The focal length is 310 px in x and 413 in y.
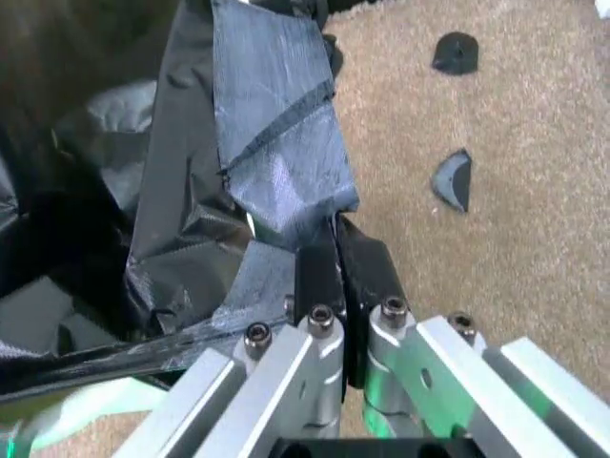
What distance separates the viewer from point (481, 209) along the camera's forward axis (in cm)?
37.6

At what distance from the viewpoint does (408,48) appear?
47.1 centimetres

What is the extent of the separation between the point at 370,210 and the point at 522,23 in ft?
0.994

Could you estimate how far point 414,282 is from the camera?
14.50 inches

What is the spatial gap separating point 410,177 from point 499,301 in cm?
15.0

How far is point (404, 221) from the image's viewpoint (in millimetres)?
392

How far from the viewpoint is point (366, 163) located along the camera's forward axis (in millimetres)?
430

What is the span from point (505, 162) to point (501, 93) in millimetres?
81

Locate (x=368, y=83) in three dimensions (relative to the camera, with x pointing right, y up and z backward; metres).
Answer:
(0.100, 0.168, -0.470)

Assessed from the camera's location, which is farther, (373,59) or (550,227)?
(373,59)

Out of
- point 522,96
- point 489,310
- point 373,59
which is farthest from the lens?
point 373,59

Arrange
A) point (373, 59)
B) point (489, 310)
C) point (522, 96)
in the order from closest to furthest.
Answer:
point (489, 310) < point (522, 96) < point (373, 59)

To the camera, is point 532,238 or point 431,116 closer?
point 532,238

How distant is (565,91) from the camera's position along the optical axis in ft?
1.296

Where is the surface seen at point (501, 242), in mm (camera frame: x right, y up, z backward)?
(233, -10, -360)

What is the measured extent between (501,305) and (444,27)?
319 mm

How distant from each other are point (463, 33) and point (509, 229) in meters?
0.235

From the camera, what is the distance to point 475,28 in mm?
454

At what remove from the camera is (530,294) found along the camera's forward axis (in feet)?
1.113

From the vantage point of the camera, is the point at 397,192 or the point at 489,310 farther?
the point at 397,192

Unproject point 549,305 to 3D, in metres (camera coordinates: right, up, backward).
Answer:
(0.267, -0.060, -0.332)

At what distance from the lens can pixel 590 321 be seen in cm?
32.0

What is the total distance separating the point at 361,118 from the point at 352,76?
6.4cm
